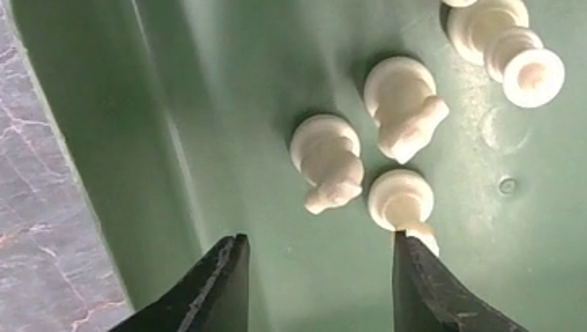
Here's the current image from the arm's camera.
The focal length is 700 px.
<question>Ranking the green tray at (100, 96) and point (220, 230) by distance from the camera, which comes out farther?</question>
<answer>Point (220, 230)</answer>
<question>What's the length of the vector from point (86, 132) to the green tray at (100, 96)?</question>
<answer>About 0.5 inches</answer>
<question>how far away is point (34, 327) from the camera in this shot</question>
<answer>About 8.4 inches</answer>
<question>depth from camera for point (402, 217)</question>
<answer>About 7.3 inches</answer>
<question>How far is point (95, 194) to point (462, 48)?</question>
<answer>About 3.6 inches</answer>
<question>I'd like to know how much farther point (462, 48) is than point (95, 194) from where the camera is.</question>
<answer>About 1.6 inches</answer>
